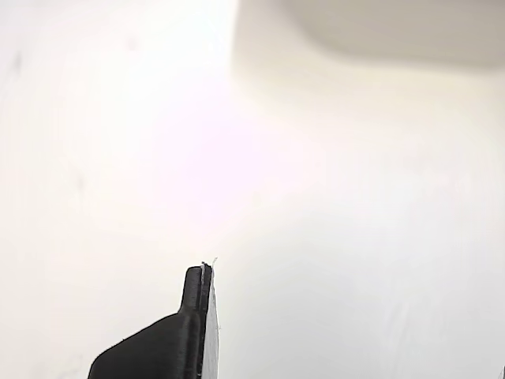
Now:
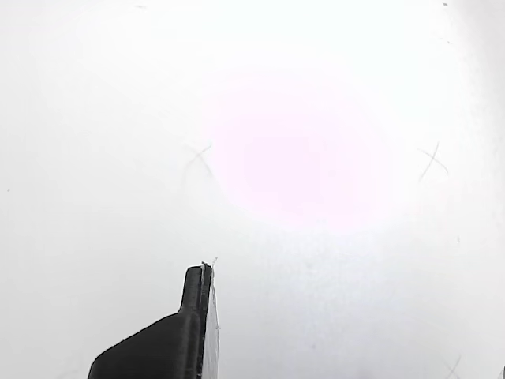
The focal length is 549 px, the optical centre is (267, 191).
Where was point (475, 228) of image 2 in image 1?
out of view
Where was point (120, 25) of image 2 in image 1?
[171, 281]
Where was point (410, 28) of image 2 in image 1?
[486, 283]
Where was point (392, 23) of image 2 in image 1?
[467, 279]
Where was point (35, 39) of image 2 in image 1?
[81, 283]
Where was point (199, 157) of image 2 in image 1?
out of view
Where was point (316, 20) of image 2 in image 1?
[385, 284]
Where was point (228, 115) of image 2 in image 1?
out of view
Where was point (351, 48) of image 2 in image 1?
[418, 319]
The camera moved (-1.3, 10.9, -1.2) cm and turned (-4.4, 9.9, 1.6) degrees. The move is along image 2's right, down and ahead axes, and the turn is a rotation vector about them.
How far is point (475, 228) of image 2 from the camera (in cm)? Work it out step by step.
Same point in image 1: out of view, so can't triangulate
Depth by eye ≈ 22.6 cm
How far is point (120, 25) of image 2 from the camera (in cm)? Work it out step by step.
Same point in image 1: (171, 281)
Lens distortion: too large to triangulate
Depth by eye ≈ 25.3 cm
